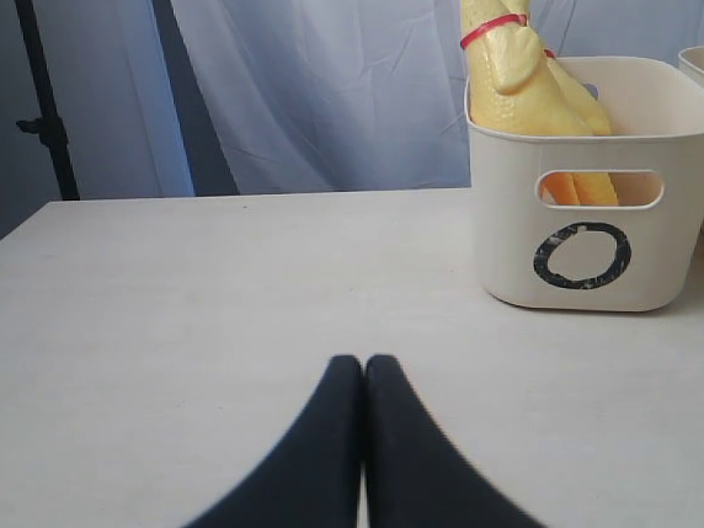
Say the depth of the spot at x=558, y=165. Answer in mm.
The depth is 391 millimeters.
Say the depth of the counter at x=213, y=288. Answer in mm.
The depth is 534 millimeters.
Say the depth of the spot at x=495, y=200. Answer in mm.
The depth is 433 millimeters.
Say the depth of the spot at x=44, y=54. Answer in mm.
The depth is 758 millimeters.
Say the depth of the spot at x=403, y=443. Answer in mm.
The depth is 84 millimeters.
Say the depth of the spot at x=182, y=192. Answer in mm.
The depth is 1102 millimeters.
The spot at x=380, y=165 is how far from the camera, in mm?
863 millimeters or so.
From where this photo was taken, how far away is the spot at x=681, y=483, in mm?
329 millimeters from the camera.
